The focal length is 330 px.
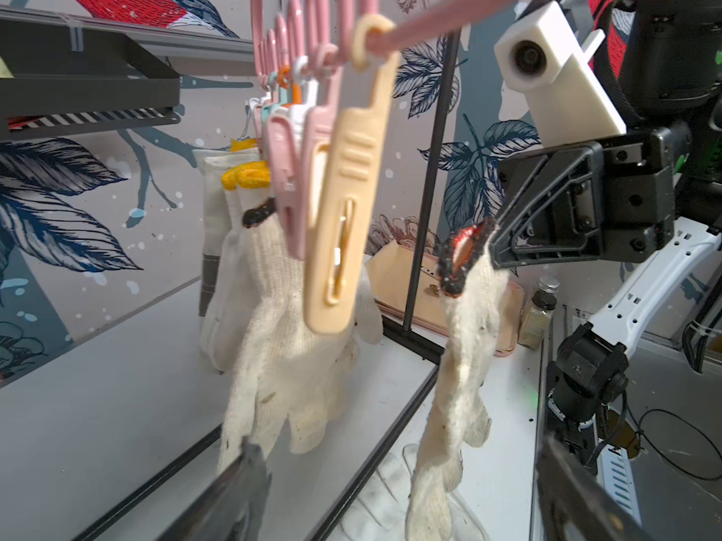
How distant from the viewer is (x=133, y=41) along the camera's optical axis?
50.5 cm

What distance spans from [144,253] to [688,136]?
0.82m

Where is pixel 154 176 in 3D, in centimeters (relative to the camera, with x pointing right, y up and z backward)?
(-39.1, 17.1, -68.5)

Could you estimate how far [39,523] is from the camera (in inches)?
15.13

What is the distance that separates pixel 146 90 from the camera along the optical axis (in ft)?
1.47

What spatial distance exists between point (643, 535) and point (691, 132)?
0.922ft

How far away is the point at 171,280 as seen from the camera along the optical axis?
0.76 metres

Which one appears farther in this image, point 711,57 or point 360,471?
point 360,471

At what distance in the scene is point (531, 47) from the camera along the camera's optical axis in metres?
0.18

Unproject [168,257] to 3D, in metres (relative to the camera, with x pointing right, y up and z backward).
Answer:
(-0.397, 0.026, -0.744)

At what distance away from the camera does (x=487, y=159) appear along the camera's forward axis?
71.3 centimetres

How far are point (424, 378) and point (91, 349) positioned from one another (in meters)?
0.54

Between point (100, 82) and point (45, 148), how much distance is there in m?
0.22

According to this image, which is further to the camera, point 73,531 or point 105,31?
point 105,31

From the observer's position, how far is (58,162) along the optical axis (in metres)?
0.56

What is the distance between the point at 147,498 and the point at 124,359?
238 millimetres

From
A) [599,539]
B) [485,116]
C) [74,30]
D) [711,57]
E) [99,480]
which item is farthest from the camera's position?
[485,116]

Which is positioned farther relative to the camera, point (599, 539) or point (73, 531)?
point (73, 531)

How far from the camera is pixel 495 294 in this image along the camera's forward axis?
18.5 centimetres

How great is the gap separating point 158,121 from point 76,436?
39.7 cm

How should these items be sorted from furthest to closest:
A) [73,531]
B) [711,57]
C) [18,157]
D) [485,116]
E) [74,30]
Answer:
1. [485,116]
2. [18,157]
3. [74,30]
4. [73,531]
5. [711,57]

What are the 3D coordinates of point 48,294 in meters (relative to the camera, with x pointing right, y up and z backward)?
(-0.490, -0.036, -0.584)

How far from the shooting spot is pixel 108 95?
0.42 m
